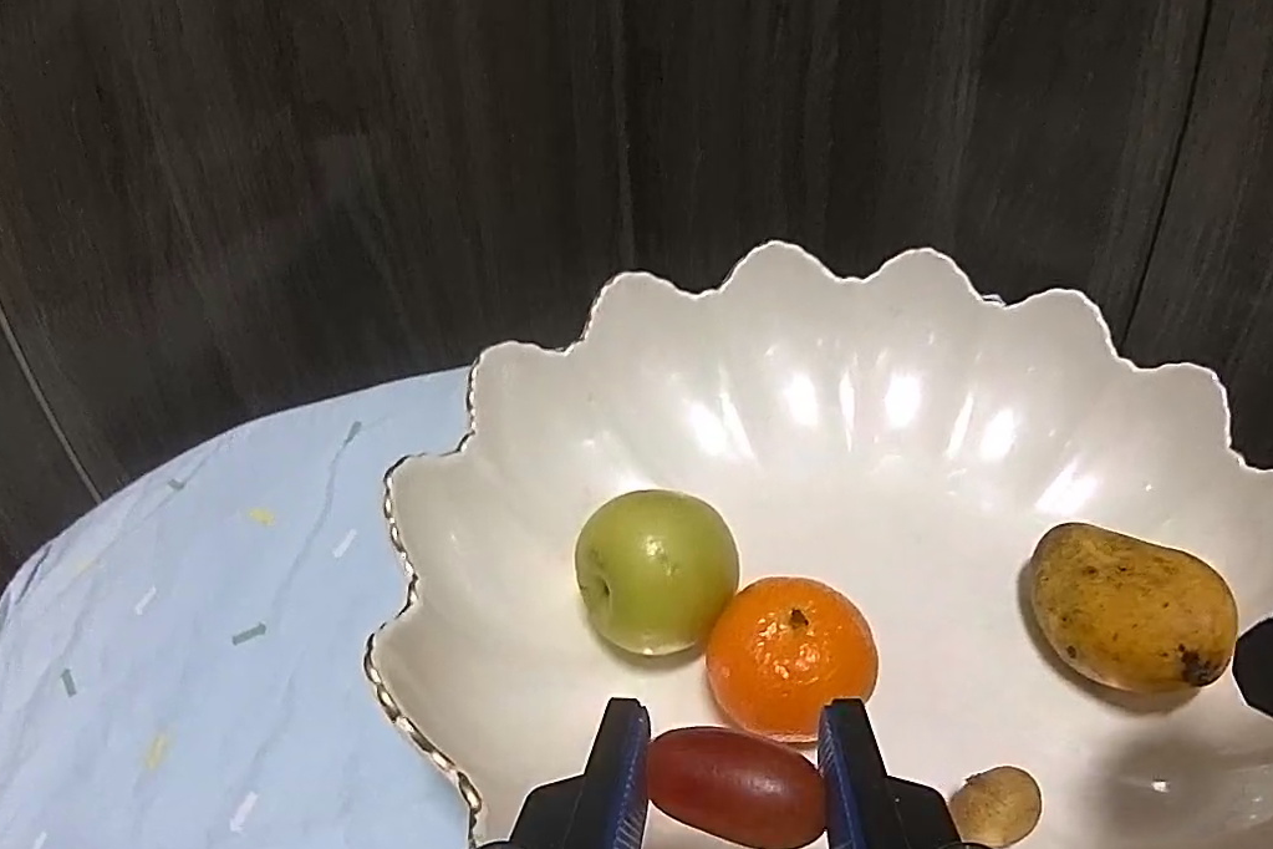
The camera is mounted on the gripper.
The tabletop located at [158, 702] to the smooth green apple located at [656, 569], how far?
19.5 cm
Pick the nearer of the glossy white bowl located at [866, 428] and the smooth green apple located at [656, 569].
The smooth green apple
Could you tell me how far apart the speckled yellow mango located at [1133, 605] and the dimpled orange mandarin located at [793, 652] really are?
10.4 cm
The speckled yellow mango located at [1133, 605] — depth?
20.4 cm
